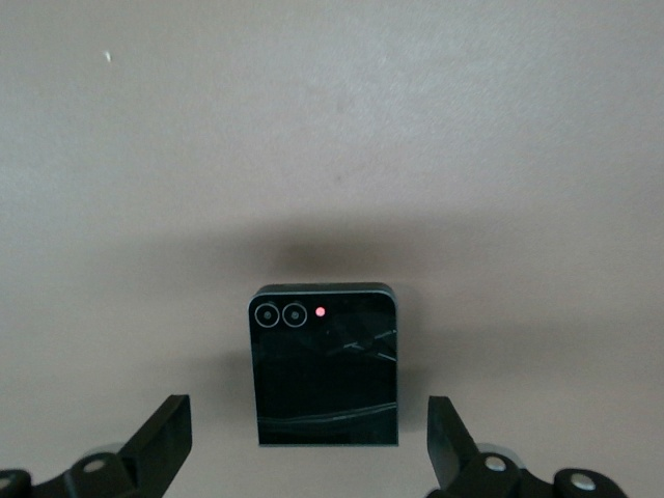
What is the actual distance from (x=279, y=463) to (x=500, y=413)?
0.122 meters

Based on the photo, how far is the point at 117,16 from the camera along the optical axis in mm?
181

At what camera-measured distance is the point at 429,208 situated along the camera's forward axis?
0.190m

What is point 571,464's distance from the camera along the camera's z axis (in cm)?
21.1

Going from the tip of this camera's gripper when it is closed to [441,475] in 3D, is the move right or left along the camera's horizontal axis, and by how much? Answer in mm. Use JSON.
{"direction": "right", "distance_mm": 45}

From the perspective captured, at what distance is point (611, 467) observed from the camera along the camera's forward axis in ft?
0.689

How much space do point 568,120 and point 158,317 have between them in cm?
22.0

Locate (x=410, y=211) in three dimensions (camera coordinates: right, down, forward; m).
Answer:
(0.036, -0.020, 0.191)

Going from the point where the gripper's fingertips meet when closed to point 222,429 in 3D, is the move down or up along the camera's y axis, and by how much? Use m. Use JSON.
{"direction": "down", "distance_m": 0.034}

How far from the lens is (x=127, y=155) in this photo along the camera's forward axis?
0.193 meters

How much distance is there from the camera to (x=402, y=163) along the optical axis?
0.614 feet

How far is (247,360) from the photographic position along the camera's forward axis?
21.0 centimetres

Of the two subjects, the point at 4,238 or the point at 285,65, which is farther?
the point at 4,238

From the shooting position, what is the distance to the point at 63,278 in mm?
207

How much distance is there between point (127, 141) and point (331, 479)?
0.206m

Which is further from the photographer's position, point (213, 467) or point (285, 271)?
point (213, 467)

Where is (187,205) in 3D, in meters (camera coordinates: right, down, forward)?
(-0.072, -0.023, 0.196)

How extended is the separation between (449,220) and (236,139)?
108 millimetres

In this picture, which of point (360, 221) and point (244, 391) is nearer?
point (360, 221)

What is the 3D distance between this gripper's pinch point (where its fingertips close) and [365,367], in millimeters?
35

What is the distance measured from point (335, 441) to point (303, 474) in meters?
0.043

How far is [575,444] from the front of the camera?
209mm

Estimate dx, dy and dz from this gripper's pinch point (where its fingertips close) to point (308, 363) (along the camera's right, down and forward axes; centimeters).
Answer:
(-0.2, -1.0, 2.5)

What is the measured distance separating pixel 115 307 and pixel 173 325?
3.2 centimetres

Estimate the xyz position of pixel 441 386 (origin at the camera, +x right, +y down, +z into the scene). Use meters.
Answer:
(0.055, 0.069, 0.207)
